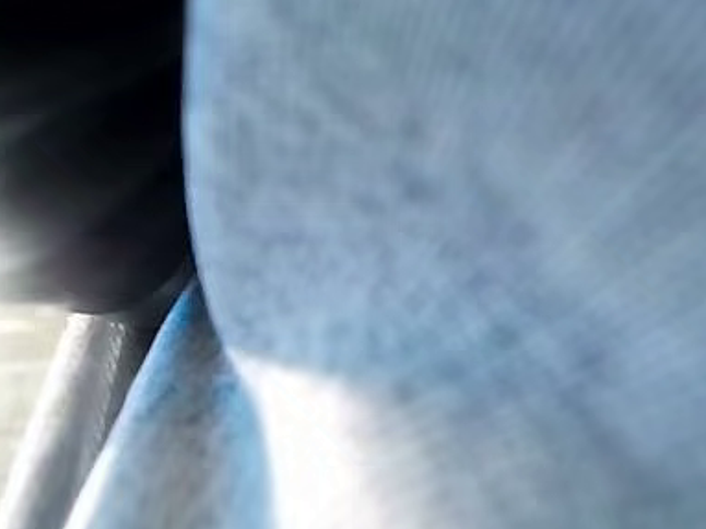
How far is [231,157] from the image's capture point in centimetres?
6.3

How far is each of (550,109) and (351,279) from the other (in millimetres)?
25

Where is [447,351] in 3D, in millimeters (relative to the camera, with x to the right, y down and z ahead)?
(9, 8, 56)

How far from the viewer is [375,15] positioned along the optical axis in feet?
0.170

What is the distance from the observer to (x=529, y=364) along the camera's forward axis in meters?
0.052

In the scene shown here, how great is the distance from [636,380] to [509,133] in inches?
0.91

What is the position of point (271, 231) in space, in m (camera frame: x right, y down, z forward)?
(-0.009, -0.004, 0.063)

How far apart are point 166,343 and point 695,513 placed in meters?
0.056

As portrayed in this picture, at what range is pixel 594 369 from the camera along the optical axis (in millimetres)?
50

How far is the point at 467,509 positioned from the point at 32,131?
0.189 feet

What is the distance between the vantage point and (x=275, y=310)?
6.4 cm

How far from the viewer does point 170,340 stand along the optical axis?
0.235 ft

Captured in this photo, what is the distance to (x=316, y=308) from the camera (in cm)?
6.2

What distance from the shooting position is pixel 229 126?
62 millimetres

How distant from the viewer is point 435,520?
48 mm

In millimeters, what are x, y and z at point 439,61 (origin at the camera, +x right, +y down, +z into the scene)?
(8, -18, 51)
